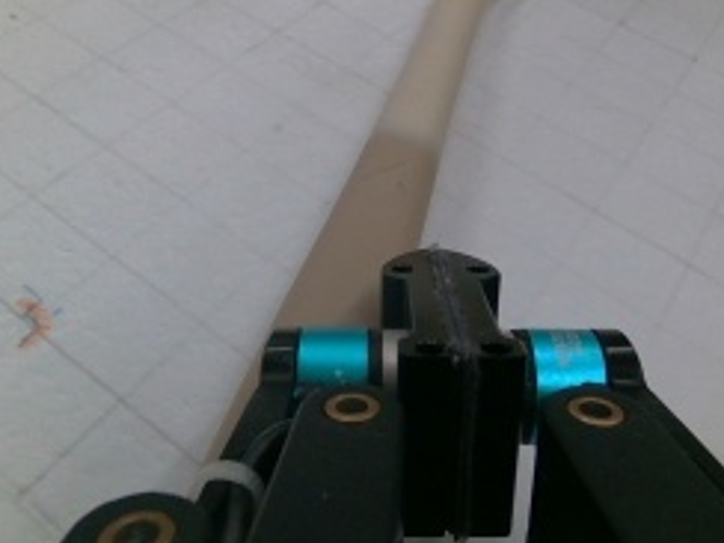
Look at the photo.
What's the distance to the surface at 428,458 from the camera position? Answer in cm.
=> 7.5 centimeters or so.
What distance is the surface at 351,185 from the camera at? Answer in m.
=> I'd estimate 0.144 meters.
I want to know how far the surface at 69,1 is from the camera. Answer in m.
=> It's roughly 0.173 meters from the lens.
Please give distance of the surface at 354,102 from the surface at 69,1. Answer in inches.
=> 3.3 inches or so.
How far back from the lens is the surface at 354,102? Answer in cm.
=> Looks like 16.3 centimeters.
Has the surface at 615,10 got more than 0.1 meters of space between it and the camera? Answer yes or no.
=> Yes.
